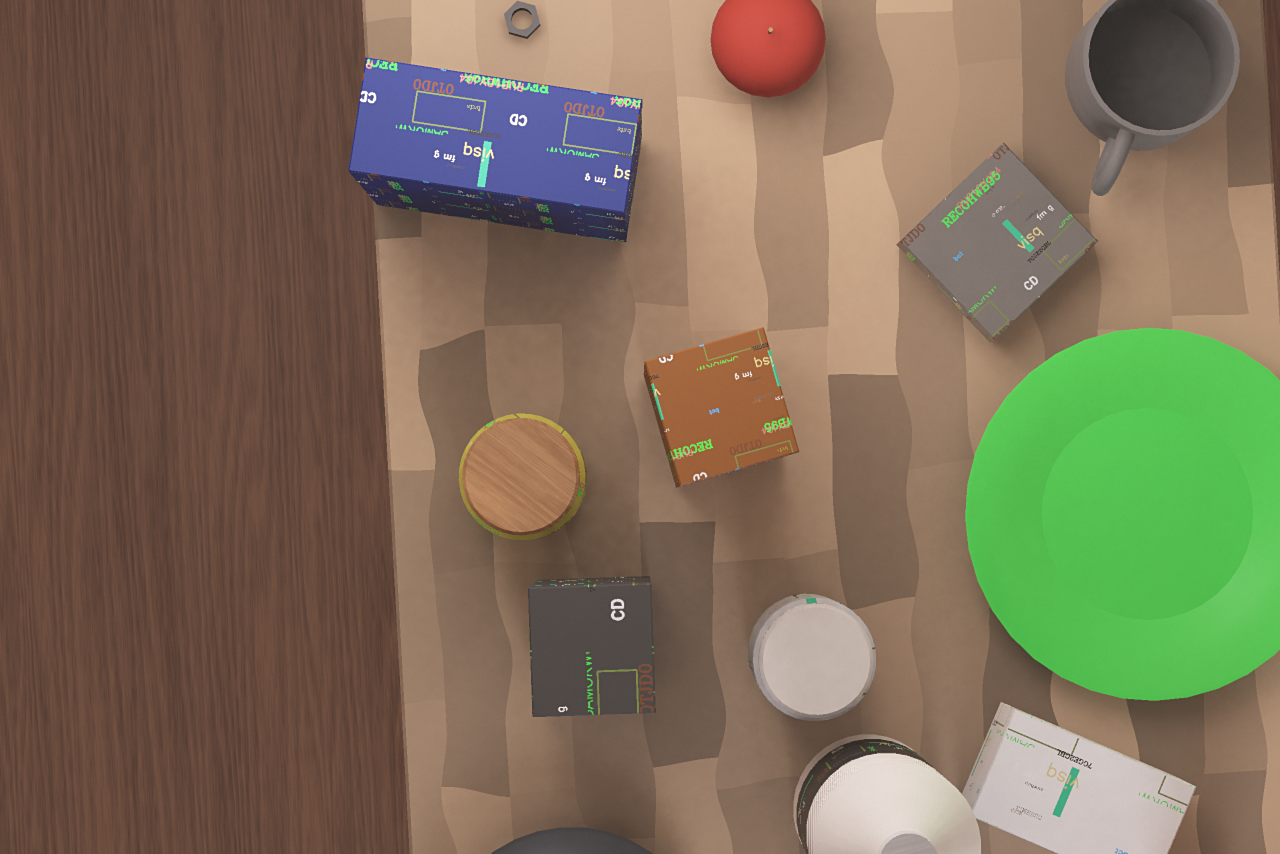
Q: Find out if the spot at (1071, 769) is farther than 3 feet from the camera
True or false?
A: true
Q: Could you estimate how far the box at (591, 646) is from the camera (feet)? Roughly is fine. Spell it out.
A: six feet
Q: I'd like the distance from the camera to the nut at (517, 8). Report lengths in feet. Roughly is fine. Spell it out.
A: seven feet
